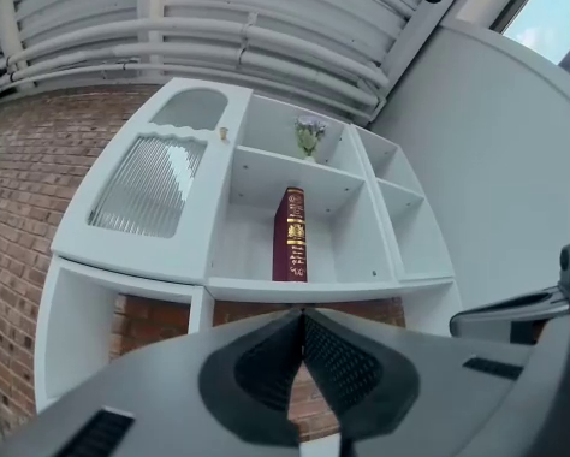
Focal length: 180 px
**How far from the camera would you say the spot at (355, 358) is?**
The spot at (355, 358) appears at a camera distance of 63 mm.

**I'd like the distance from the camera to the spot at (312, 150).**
Seen from the camera, the spot at (312, 150) lies at a depth of 604 mm.

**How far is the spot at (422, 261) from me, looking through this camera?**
The spot at (422, 261) lies at roughly 544 mm from the camera.

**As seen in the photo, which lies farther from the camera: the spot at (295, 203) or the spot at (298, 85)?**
Out of the spot at (295, 203) and the spot at (298, 85), the one further from the camera is the spot at (298, 85).

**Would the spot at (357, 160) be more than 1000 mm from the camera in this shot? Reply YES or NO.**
NO

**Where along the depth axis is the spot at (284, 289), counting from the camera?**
The distance between the camera and the spot at (284, 289) comes out to 299 mm.

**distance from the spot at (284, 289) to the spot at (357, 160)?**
Going straight from the spot at (284, 289) to the spot at (357, 160) covers 477 mm.

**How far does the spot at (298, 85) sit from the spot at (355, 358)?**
The spot at (298, 85) lies at a distance from the spot at (355, 358) of about 1415 mm.

